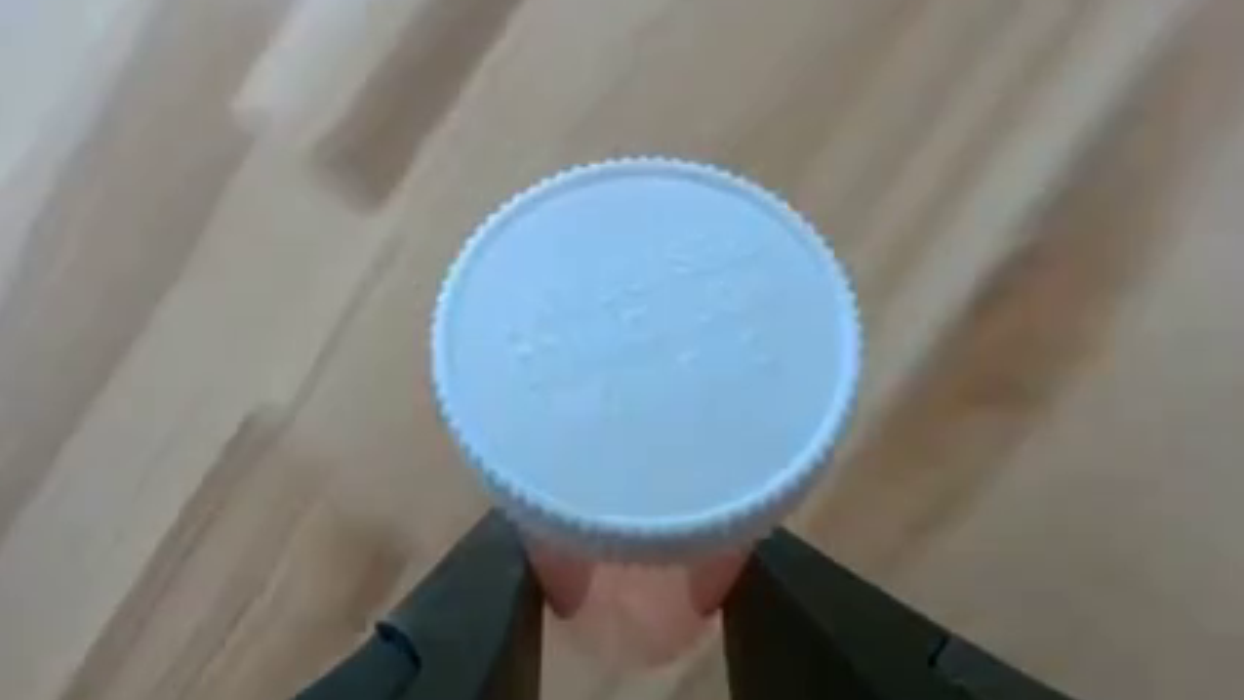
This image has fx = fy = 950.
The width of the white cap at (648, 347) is 2.7 cm.
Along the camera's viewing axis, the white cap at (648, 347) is 6.1 cm out.
